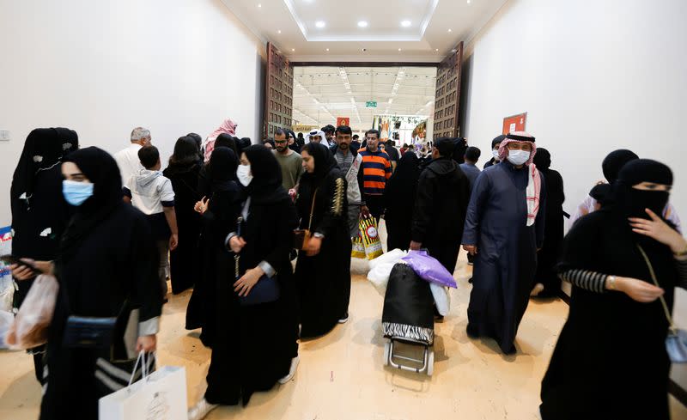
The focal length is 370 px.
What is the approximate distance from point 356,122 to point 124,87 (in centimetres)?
2639

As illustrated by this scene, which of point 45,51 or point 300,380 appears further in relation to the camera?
point 45,51

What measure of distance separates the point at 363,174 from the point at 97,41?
3315 mm

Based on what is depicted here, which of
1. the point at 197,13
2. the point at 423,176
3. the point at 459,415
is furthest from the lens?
the point at 197,13

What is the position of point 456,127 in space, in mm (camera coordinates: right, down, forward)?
(2651, -1935, 8633)

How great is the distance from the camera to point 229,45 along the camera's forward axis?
7.41 m

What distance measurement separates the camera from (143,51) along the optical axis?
4.83 m

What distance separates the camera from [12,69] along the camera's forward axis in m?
3.19

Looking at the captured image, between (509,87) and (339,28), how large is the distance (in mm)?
4518

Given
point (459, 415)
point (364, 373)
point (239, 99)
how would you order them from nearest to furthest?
point (459, 415)
point (364, 373)
point (239, 99)

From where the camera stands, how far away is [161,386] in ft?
4.41

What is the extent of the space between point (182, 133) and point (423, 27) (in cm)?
574

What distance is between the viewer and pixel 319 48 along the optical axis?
32.3 ft

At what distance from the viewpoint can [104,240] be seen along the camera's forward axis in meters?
1.31

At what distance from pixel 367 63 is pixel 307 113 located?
50.3 ft

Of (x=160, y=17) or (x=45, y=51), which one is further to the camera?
(x=160, y=17)

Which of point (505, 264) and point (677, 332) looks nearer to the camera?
point (677, 332)

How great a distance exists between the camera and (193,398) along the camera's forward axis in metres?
2.12

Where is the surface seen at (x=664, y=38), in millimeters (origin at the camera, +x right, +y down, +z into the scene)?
(2473, -1324, 2836)

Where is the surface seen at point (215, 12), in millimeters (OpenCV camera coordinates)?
(-2328, -3606, 6715)

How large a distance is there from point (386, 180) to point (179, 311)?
2678 millimetres

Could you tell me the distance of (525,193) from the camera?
2.64 m

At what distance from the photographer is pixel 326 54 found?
10352 millimetres
